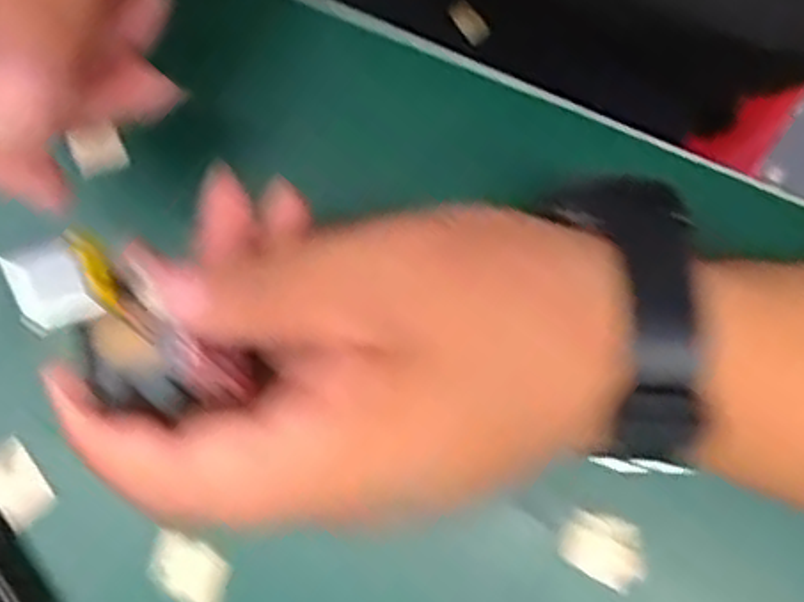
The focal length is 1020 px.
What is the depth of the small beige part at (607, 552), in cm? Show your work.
Edge pixels: (560, 527), (646, 575)
True span ≈ 2.8 cm
Span in the image = √((646 − 560)² + (575 − 527)²) = 98 px
Distance from the camera = focal length × true span ÷ span in the image = 1020 × 2.8 ÷ 98 = 29.1 cm
